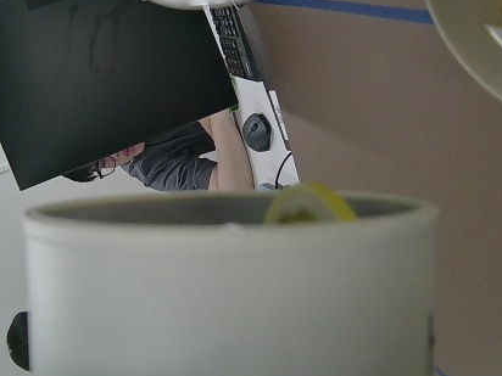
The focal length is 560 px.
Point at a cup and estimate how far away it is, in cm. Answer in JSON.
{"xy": [201, 334], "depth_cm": 9.6}
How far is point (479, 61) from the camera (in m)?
0.169
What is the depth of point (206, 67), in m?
0.773
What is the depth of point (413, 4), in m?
0.405
